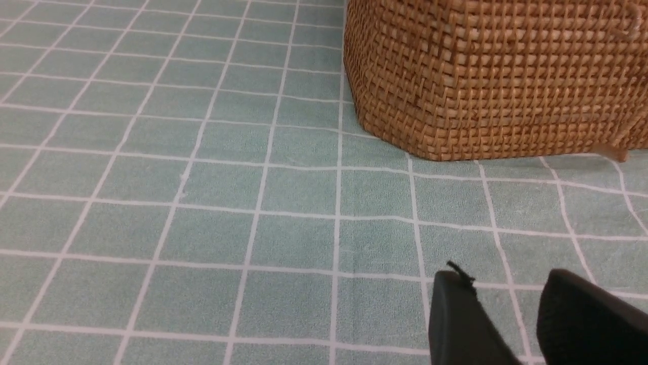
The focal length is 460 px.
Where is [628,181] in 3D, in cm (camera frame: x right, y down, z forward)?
(20.5, -0.4, 31.3)

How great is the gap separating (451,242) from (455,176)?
5.7cm

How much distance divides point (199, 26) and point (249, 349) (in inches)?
12.40

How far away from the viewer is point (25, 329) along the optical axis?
210 millimetres

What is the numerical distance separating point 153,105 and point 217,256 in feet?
0.48

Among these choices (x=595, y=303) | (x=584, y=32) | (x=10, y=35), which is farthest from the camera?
(x=10, y=35)

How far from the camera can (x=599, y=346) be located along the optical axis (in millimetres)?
95

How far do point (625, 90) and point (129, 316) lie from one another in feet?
1.03

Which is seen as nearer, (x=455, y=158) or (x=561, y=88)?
(x=561, y=88)

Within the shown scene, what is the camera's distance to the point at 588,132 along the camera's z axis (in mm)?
310

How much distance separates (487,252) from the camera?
261 mm

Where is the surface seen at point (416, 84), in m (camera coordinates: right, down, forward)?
(0.055, -0.064, 0.281)

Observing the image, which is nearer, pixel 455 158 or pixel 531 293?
pixel 531 293

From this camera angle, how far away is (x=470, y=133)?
0.30 metres

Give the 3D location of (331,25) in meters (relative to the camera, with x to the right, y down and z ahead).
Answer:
(0.005, -0.157, 0.442)

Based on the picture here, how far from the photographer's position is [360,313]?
0.749 feet

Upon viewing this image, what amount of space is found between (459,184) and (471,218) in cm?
3.0

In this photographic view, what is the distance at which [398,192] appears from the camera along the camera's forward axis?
290 mm

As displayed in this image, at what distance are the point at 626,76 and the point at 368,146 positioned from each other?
163 mm

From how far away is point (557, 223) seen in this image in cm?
28.1

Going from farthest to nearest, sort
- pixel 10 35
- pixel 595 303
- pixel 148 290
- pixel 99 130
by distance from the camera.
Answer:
pixel 10 35, pixel 99 130, pixel 148 290, pixel 595 303

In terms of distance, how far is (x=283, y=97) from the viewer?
1.157 feet
